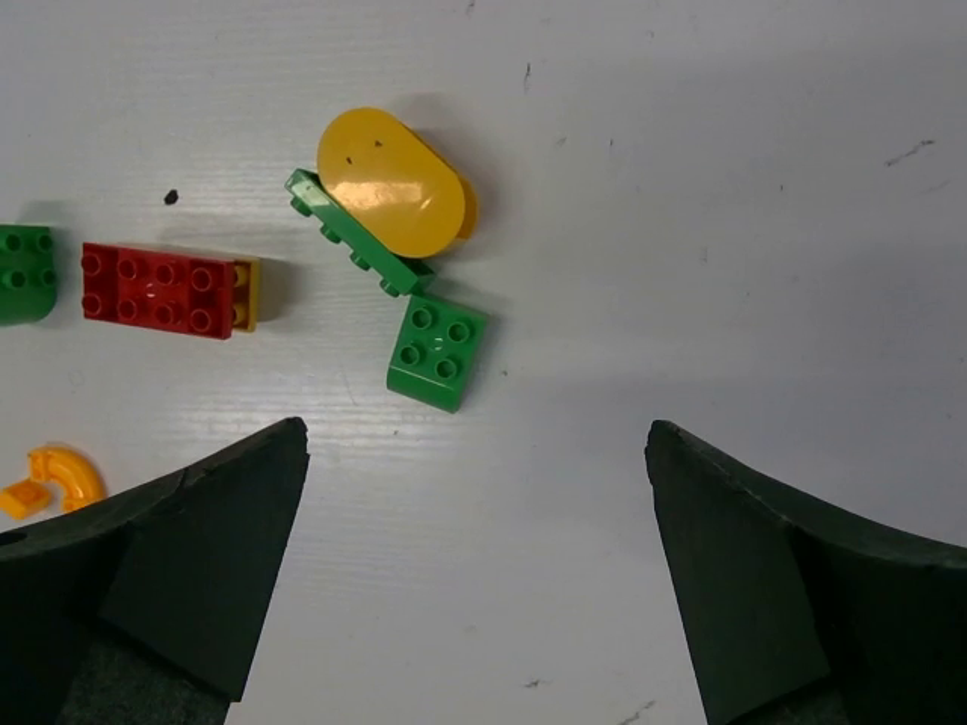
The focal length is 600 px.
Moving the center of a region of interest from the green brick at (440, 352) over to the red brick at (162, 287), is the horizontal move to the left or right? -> left
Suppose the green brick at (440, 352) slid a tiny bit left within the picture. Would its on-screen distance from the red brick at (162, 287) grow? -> no
